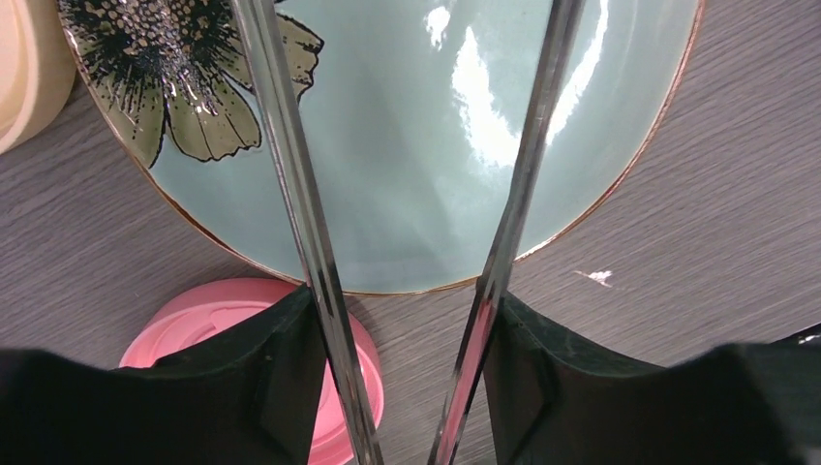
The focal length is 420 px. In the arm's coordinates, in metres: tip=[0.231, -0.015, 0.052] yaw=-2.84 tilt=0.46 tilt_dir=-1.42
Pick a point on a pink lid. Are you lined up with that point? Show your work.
Pink lid: at (218, 304)
Going straight down, the gripper lands at: (399, 254)
Error right in the image ≈ -0.080 m
Error up in the image ≈ -0.023 m
Image right, in the arm's axes = (cos(yaw), sin(yaw)) = (cos(-2.84), sin(-2.84)) = (-0.955, -0.297)
Image up, in the arm's axes = (-sin(yaw), cos(yaw)) = (0.297, -0.955)
Move = error right × image right + error up × image up = -0.080 × (-0.955, -0.297) + (-0.023) × (0.297, -0.955) = (0.070, 0.046) m
Target = tip + move = (0.231, -0.015) + (0.070, 0.046) = (0.301, 0.031) m
Distance to move = √(0.070² + 0.046²) = 0.084 m
Lined up (within 0.02 m)? 0.084 ≥ 0.02, so no
